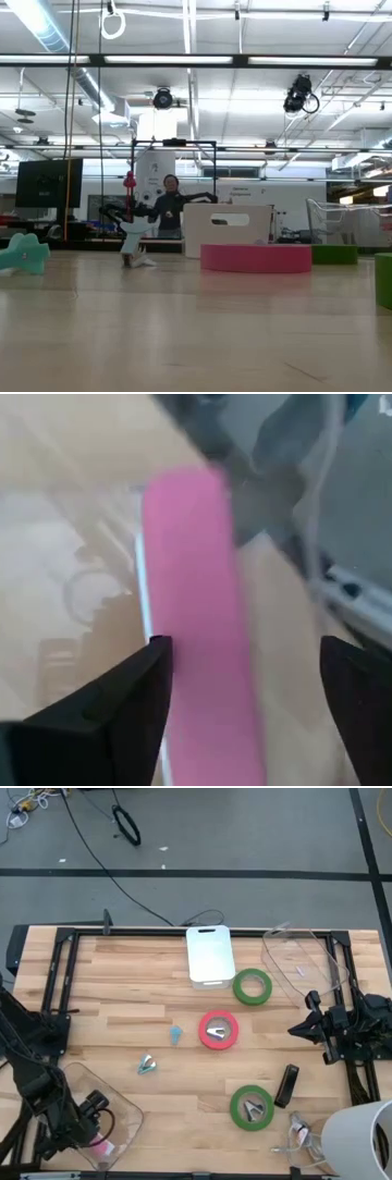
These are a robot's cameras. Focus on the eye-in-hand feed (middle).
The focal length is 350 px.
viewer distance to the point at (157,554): 11.3 cm.
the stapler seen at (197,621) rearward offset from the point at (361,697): 3.6 cm.
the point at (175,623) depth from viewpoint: 11.5 cm.
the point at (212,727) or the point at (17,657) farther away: The point at (17,657).
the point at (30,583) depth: 17.7 cm.
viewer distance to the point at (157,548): 11.3 cm.
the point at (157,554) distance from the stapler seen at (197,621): 2.5 cm.
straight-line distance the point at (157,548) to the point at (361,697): 7.1 cm.
